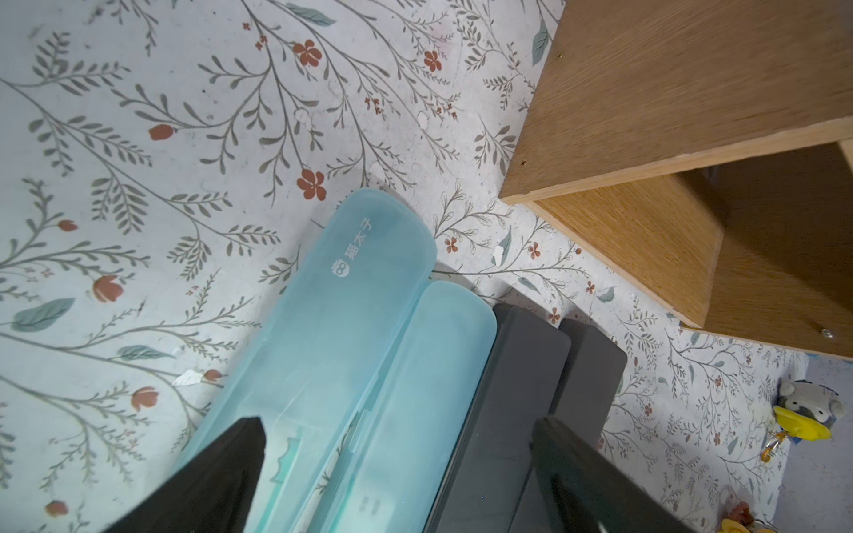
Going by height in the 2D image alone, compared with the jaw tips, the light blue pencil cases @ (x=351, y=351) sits higher.
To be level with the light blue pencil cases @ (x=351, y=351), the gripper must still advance 0.09 m.
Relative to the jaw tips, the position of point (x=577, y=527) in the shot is lower.
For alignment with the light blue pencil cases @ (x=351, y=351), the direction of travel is left.
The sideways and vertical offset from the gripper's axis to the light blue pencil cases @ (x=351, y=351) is 0.04 m to the left and 0.05 m down.
